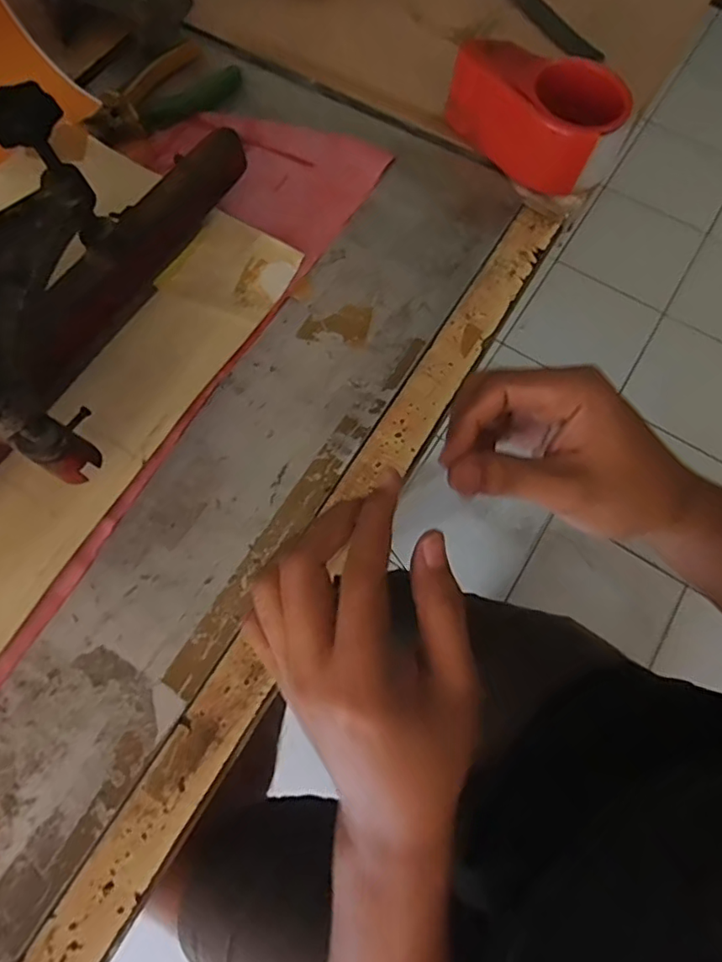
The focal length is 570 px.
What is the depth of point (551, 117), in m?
0.423
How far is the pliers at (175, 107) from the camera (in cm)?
49.8
